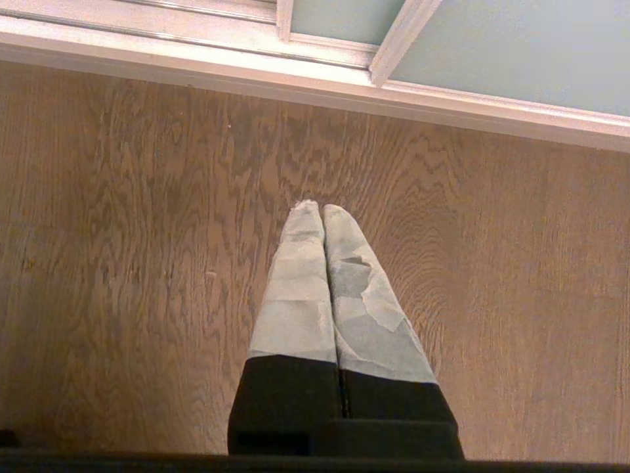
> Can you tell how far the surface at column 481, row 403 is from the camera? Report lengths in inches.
roughly 23.9 inches
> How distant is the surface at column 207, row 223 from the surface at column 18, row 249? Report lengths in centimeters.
roughly 25.1 centimeters
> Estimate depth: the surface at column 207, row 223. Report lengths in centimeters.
roughly 56.3 centimeters
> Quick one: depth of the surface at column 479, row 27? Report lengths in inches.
roughly 15.6 inches
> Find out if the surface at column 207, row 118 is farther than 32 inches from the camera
nope
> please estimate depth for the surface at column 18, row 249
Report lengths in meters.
roughly 0.527 meters
